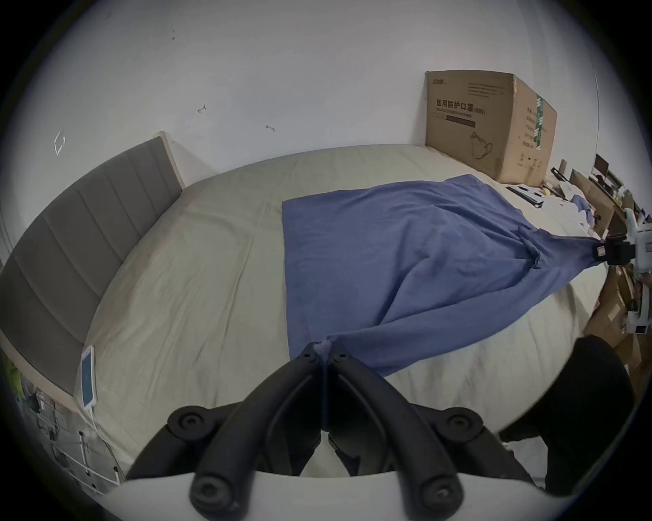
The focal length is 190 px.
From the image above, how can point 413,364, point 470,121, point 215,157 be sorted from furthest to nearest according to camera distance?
point 215,157, point 470,121, point 413,364

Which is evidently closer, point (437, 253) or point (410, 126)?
point (437, 253)

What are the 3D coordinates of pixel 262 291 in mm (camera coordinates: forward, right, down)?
(278, -96, 45)

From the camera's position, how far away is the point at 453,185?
445mm

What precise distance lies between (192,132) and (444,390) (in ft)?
4.252

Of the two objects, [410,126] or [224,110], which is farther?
[410,126]

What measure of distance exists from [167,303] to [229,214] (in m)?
0.288

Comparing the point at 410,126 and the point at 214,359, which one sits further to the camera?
the point at 410,126

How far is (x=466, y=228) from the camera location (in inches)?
11.80

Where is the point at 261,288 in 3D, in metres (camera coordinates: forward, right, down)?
(0.282, -0.099, 0.041)

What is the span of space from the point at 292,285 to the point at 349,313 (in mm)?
96

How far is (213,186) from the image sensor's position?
73.5cm

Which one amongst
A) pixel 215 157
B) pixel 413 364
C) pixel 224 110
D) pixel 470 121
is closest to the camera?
pixel 413 364

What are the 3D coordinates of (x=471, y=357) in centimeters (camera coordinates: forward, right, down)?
(16.5, 16.9, 11.2)

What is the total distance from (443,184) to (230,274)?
56.9cm

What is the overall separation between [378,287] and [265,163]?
2.871 ft

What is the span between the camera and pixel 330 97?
0.752 m

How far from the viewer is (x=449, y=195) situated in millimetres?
402

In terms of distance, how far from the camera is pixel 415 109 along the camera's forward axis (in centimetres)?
82.4

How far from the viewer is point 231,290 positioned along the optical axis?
11.24 inches

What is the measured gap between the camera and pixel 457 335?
6.83 inches

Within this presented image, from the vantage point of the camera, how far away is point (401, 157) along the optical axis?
2.354ft

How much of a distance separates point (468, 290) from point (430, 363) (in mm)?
109
